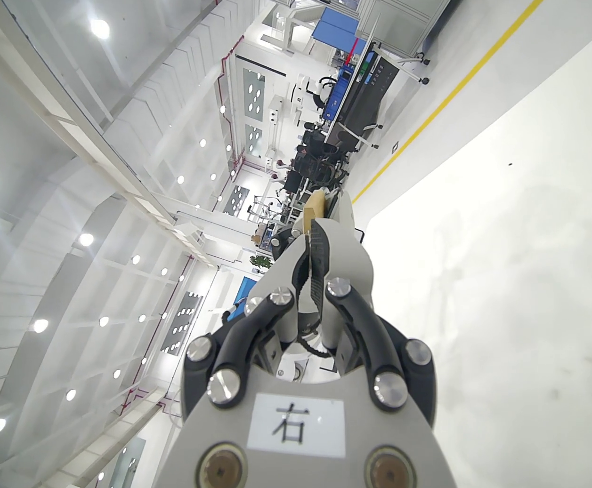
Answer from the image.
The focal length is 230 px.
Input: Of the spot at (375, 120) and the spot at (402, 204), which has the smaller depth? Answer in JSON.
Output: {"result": "spot at (402, 204)"}
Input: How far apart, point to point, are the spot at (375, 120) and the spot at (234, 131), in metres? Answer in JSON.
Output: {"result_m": 5.07}
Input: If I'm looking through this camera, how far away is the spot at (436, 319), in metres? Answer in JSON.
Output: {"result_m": 0.35}
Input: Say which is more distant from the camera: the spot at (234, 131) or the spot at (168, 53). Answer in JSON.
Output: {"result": "spot at (234, 131)"}
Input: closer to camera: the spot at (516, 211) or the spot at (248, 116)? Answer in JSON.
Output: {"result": "spot at (516, 211)"}
